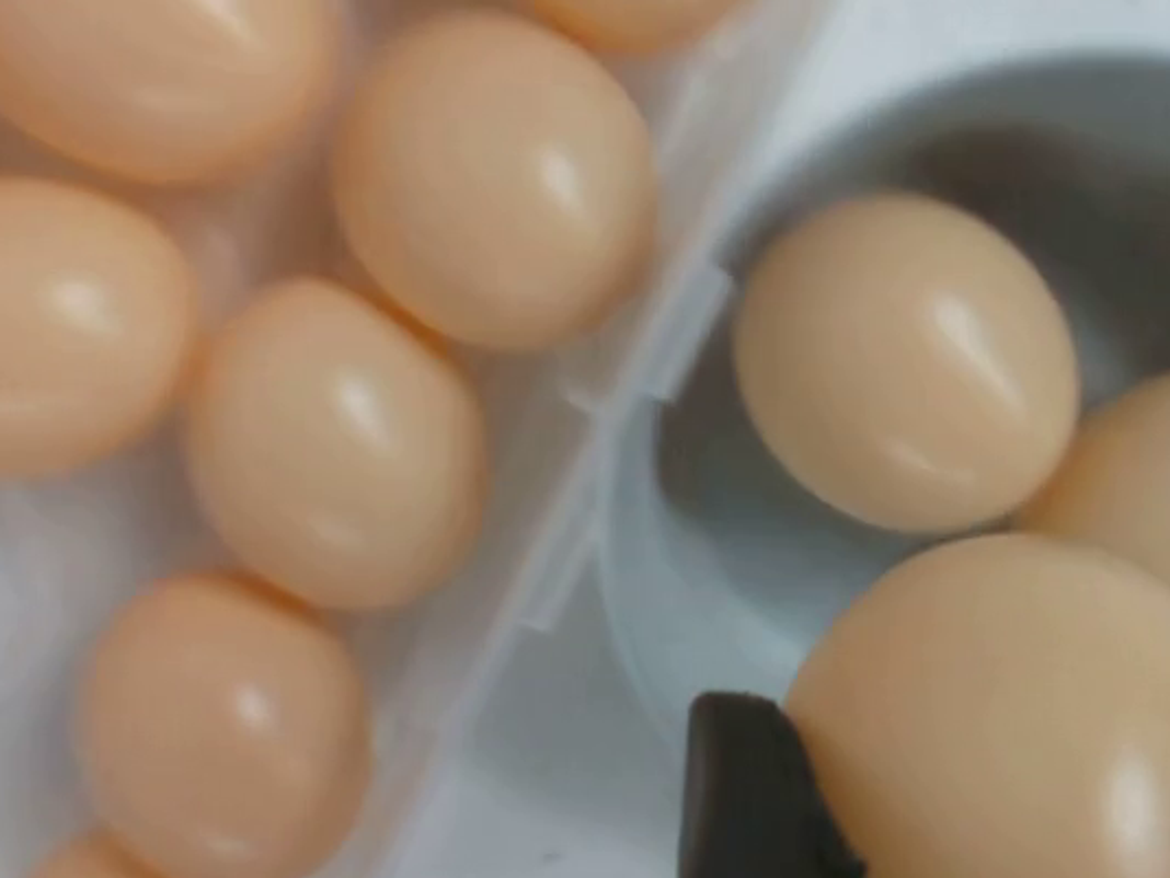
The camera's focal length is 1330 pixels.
**Do you know how wide the egg located at (496, 185) is?**
about 2 in

